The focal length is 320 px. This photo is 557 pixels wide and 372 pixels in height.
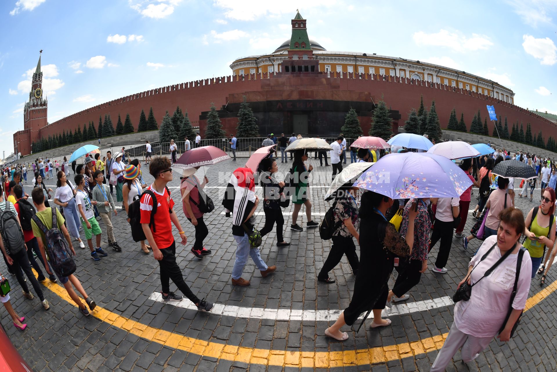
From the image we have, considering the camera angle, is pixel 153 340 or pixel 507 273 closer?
pixel 507 273

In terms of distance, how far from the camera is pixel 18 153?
58.8 metres

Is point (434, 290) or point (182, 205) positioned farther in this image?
point (182, 205)

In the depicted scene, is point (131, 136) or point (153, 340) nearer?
point (153, 340)

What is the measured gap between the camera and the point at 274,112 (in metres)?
24.3

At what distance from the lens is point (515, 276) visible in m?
2.31

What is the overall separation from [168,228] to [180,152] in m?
18.9

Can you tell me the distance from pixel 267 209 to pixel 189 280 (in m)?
1.46

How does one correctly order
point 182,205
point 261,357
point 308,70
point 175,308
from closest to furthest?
point 261,357
point 175,308
point 182,205
point 308,70

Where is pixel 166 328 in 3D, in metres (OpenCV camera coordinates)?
(-1.19, 1.52, 3.38)

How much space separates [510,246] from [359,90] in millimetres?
33032

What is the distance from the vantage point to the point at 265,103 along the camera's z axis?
24188 millimetres

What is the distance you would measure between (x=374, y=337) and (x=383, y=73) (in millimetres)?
55297

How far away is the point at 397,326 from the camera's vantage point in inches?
130

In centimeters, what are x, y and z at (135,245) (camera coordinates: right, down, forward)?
(-254, 105, 563)

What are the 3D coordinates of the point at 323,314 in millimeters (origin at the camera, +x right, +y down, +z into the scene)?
(498, 1421, 3506)

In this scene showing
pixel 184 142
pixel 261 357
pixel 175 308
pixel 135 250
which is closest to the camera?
pixel 261 357

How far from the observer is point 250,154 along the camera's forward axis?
718 inches

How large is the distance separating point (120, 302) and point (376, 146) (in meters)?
5.71

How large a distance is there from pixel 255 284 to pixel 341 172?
1.83 meters

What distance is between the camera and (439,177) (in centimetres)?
282

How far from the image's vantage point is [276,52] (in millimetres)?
52656

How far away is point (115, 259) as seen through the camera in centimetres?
508
